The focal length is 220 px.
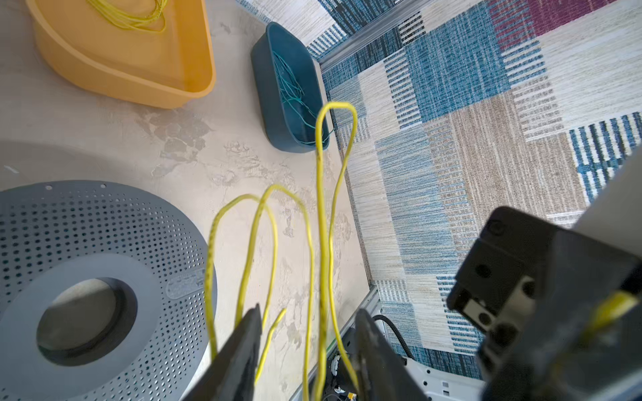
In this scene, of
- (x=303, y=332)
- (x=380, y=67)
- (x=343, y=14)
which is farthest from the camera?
(x=380, y=67)

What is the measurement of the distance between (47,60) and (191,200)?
184 mm

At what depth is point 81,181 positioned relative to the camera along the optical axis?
0.178 m

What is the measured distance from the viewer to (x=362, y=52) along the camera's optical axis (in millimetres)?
717

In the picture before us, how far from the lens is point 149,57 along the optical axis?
0.993 ft

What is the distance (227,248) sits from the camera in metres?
0.343

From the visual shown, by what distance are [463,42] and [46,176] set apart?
80.6 centimetres

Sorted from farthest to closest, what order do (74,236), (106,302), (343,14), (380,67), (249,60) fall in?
1. (380,67)
2. (343,14)
3. (249,60)
4. (106,302)
5. (74,236)

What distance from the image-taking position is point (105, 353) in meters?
0.172

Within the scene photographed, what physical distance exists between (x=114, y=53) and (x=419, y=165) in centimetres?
67.5

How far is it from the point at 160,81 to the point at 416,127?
61.3 centimetres

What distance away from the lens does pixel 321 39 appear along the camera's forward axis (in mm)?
689

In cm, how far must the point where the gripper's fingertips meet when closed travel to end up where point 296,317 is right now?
37.5

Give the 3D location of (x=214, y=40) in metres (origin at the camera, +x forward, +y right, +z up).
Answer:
(0.405, -0.168, 0.258)

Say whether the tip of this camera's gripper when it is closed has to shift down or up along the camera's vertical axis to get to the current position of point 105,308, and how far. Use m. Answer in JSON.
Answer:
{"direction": "down", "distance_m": 0.055}

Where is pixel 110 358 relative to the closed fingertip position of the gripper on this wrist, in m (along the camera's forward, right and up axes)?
(0.078, -0.150, -0.067)

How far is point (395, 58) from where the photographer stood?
0.663m

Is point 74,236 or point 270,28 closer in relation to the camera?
point 74,236

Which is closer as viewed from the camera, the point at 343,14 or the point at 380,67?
the point at 343,14

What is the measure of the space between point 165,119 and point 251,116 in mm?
166

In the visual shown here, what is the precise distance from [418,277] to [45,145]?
2.586 ft

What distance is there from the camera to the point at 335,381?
447 mm

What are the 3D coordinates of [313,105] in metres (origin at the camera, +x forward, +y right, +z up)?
(0.555, 0.014, 0.203)

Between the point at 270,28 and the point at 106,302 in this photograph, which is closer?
the point at 106,302

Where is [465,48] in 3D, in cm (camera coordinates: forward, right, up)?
(56.4, 39.7, 34.1)

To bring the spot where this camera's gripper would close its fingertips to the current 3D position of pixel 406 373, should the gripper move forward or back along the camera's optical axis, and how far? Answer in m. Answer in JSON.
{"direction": "back", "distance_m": 0.028}

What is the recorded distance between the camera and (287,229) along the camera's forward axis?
45.8 centimetres
